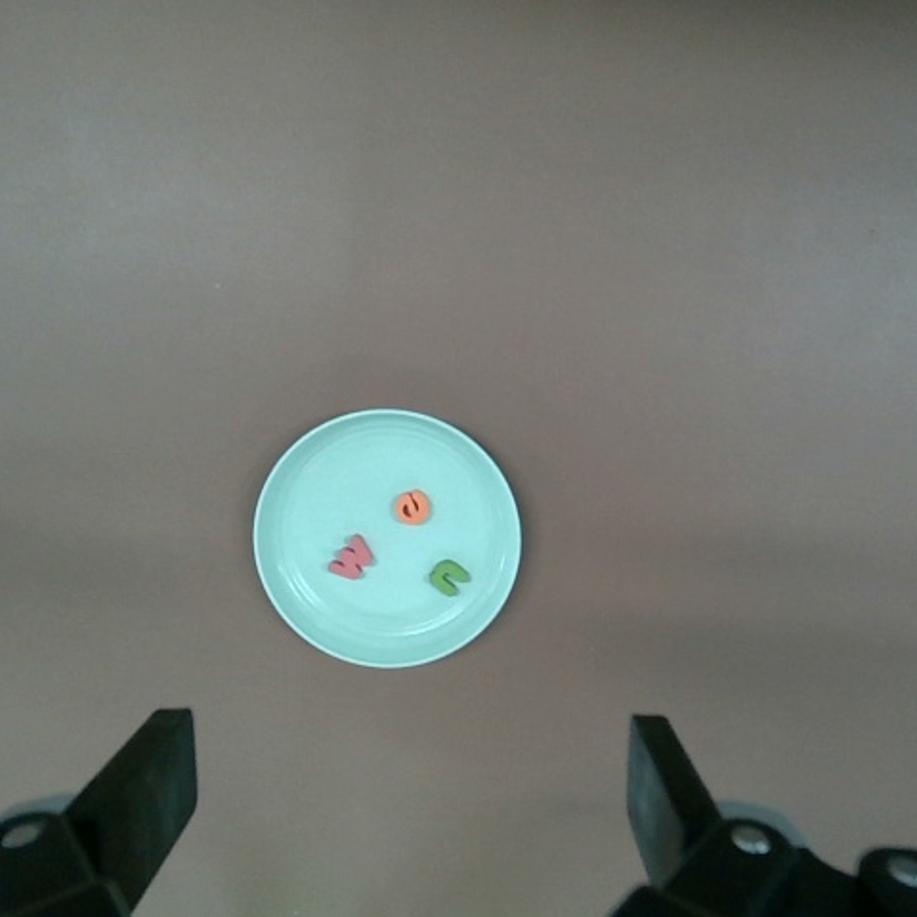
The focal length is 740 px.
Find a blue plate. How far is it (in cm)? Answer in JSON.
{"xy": [337, 486], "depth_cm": 55.8}
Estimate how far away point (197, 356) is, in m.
0.55
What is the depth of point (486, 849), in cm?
61.5
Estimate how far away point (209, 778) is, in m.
0.61
